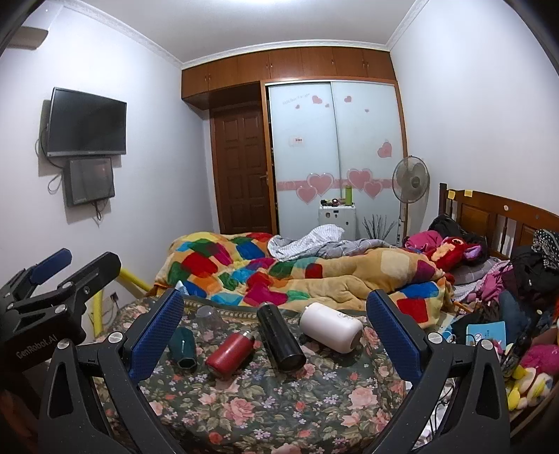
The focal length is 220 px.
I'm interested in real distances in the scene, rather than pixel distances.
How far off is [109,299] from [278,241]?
126.7 centimetres

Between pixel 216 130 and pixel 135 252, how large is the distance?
2080 mm

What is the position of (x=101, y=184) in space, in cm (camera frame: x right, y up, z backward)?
(-116.3, 28.9, -105.5)

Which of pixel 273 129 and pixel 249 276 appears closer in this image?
pixel 249 276

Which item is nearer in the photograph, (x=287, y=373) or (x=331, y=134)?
(x=287, y=373)

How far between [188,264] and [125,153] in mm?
1098

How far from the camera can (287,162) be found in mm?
2237

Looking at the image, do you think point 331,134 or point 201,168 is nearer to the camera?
point 331,134

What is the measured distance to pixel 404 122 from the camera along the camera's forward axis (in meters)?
1.910

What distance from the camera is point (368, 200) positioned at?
219.2cm

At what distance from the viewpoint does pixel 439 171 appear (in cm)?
141.8

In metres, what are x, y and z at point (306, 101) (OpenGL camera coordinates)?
(0.299, 1.339, -2.039)

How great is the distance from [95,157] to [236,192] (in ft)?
6.798

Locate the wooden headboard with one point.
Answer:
[497, 212]

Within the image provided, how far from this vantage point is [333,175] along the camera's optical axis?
7.219 feet

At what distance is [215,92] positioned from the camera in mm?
2153

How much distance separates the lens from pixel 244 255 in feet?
3.886

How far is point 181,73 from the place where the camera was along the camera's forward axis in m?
2.031
